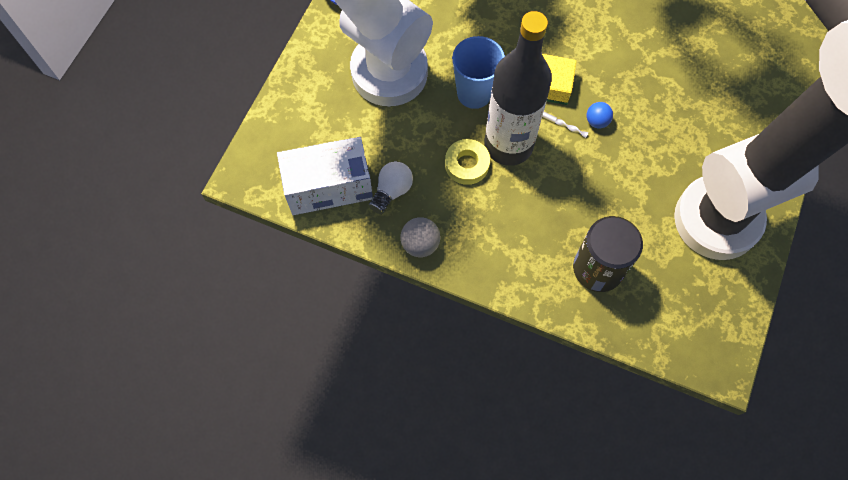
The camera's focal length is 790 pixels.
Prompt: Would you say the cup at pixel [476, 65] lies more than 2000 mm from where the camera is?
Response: no

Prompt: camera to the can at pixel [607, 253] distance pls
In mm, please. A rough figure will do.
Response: 1034

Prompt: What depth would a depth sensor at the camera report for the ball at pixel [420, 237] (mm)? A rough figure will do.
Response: 1102

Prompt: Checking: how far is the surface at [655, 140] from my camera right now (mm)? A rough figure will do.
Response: 1219

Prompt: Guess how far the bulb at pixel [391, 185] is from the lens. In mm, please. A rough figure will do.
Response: 1144

